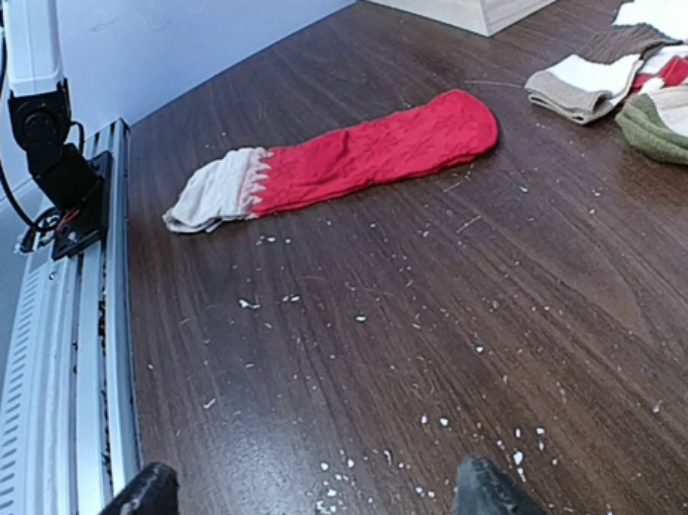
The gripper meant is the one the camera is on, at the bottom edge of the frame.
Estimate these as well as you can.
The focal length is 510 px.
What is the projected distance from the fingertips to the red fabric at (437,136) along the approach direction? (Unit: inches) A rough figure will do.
11 in

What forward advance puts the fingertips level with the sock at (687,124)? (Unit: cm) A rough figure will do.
19 cm

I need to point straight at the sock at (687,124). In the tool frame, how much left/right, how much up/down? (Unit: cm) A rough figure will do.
right by 24 cm and up by 4 cm

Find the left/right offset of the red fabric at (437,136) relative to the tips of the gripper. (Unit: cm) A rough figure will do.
right by 9 cm

